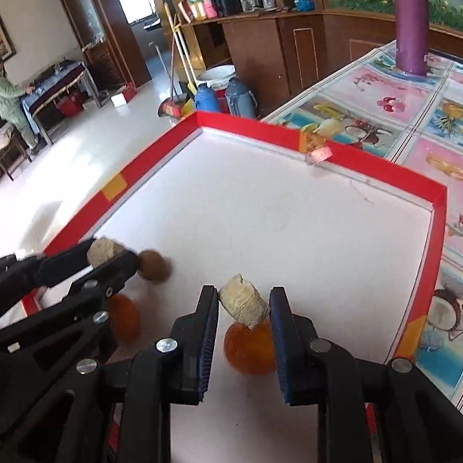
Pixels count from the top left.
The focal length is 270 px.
Judging from the image, the pale tan peeled fruit at [240, 298] is about 2 centimetres long.
Seen from the camera, the pale tan peeled fruit at [240, 298] lies at a depth of 11 centimetres.
